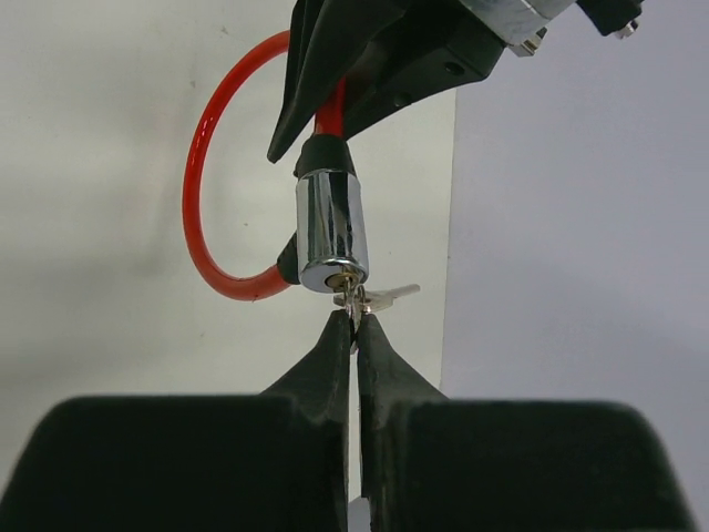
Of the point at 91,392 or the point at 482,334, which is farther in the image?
the point at 482,334

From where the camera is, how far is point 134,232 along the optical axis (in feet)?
1.105

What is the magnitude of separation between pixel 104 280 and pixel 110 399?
0.335 metres

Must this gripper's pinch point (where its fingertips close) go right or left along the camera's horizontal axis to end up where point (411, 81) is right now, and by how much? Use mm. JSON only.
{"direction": "right", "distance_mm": 21}

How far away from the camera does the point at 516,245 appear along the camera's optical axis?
2.148ft

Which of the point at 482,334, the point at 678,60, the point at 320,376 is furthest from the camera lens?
the point at 482,334

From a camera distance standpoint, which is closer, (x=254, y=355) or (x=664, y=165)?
(x=254, y=355)

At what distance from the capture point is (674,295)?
532 mm

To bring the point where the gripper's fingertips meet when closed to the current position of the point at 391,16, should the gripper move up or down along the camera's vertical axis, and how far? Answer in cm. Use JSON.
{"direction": "up", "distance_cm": 10.1}

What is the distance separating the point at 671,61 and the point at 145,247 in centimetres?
62.6

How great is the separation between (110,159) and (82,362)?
5.99 inches

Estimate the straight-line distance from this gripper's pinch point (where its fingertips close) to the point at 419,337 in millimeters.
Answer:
541

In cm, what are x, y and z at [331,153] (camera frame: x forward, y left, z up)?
(16.4, 1.0, 4.4)

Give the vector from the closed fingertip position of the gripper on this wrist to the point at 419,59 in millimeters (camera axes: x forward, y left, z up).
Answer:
(4, -22, 94)

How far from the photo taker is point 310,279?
0.502 ft

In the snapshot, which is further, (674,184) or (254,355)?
(674,184)

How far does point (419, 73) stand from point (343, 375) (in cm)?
12.0

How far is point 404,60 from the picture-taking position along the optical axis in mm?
161

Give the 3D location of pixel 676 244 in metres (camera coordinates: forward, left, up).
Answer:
(0.528, -0.392, 0.033)

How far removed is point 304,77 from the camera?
0.177m

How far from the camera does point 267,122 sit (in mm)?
425

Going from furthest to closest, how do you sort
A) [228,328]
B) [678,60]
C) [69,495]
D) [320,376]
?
[678,60]
[228,328]
[320,376]
[69,495]

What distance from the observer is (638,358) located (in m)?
0.560

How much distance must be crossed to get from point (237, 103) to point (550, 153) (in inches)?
17.50

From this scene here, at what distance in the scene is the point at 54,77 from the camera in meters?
0.289

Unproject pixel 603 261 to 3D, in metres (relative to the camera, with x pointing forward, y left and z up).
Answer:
(0.581, -0.330, 0.014)

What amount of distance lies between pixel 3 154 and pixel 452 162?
590 millimetres
